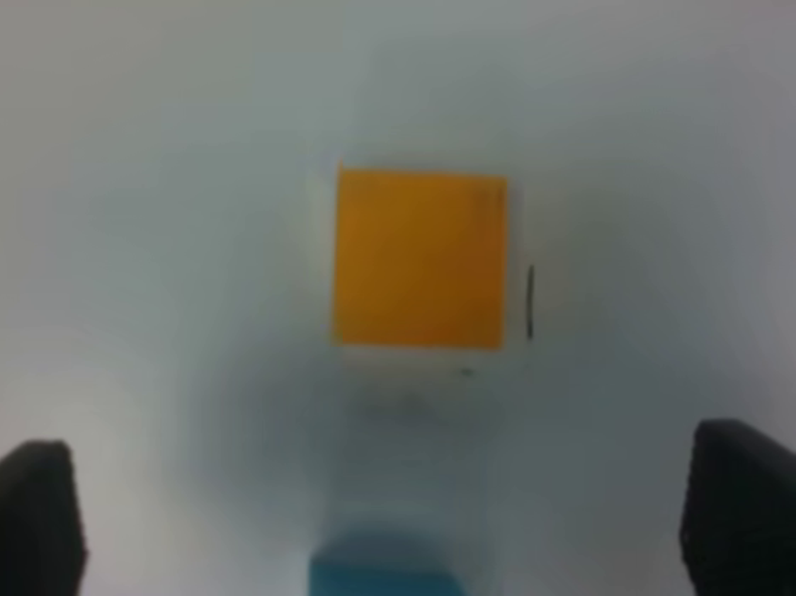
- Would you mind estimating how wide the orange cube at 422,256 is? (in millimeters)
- 39 millimeters
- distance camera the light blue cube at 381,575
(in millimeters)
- 221 millimeters
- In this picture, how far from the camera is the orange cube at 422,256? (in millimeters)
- 192 millimeters
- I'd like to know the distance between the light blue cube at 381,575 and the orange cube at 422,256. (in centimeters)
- 8.7 centimeters
